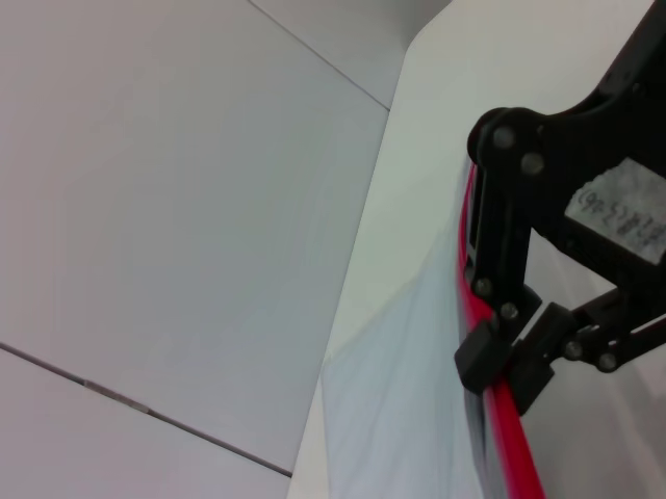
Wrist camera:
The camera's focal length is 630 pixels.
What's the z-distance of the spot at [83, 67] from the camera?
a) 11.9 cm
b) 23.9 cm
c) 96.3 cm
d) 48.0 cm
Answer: d
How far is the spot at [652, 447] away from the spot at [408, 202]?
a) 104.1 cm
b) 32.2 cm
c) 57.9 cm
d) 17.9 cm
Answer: b
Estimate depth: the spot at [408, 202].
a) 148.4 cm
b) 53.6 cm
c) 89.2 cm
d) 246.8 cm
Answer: b
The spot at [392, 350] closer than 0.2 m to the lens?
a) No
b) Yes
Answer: a
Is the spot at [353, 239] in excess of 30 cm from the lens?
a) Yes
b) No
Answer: a
